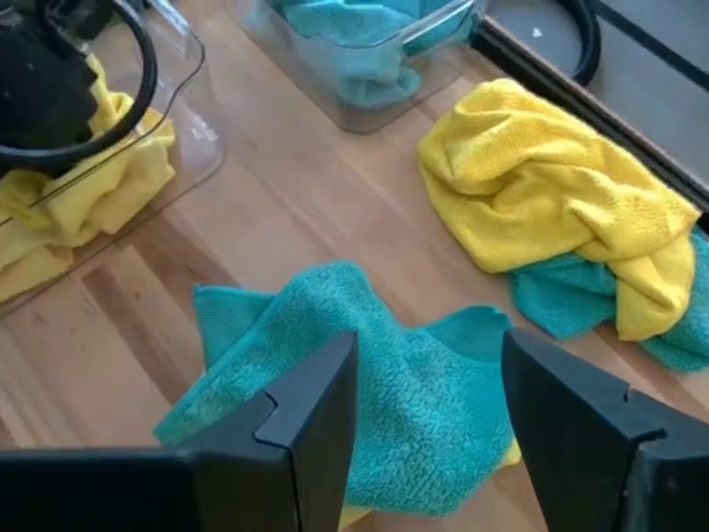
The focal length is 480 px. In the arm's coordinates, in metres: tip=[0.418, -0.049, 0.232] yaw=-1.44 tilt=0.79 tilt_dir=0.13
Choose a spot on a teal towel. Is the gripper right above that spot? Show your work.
Teal towel: pixel (405, 396)
Where the gripper would land: (408, 433)
Offset right in the image ≈ -0.001 m
Offset up in the image ≈ 0.021 m
Image right, in the arm's axes = (cos(yaw), sin(yaw)) = (cos(-1.44), sin(-1.44)) = (0.130, -0.991)
Image up, in the arm's axes = (-sin(yaw), cos(yaw)) = (0.991, 0.130)
Move = offset right · image right + offset up · image up = -0.001 · (0.130, -0.991) + 0.021 · (0.991, 0.130) = (0.021, 0.004) m
Goal = tip + move = (0.418, -0.049) + (0.021, 0.004) = (0.439, -0.045) m
Length of the move = √(0.021² + 0.004²) = 0.021 m
Lined up (within 0.02 m)? 0.021 ≥ 0.02, so no
